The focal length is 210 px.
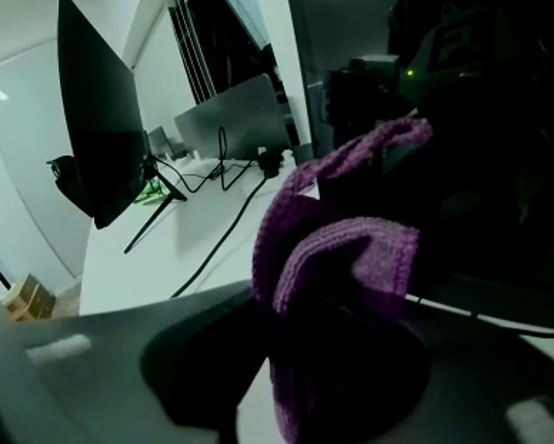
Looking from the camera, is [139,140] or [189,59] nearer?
[139,140]

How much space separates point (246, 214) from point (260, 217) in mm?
41

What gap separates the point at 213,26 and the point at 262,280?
1504 mm

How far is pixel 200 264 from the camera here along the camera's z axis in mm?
347

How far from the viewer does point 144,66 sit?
1450mm

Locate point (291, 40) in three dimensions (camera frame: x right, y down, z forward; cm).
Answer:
(3.4, -45.1, 42.0)

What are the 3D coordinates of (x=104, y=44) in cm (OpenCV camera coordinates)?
(-40.9, -37.6, 31.3)

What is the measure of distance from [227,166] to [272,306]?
0.746m

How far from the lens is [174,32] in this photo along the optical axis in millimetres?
918

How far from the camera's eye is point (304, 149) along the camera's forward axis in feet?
1.454

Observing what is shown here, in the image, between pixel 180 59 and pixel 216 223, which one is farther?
pixel 180 59

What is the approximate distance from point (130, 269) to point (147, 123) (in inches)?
93.56

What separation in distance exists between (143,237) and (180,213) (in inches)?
4.41

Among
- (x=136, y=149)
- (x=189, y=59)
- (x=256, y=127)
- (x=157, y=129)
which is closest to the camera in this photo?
(x=136, y=149)

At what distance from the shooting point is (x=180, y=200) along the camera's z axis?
24.94 inches

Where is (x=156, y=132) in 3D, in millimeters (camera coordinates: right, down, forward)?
(-945, -653, 1452)

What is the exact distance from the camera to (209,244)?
0.388 meters

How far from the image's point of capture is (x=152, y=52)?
1238 mm

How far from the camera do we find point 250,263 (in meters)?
0.313

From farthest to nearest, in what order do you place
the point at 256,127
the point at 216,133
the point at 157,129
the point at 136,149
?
1. the point at 157,129
2. the point at 216,133
3. the point at 256,127
4. the point at 136,149

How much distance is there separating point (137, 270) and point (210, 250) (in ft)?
0.539

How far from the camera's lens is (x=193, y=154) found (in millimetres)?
1095

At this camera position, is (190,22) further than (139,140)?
Yes
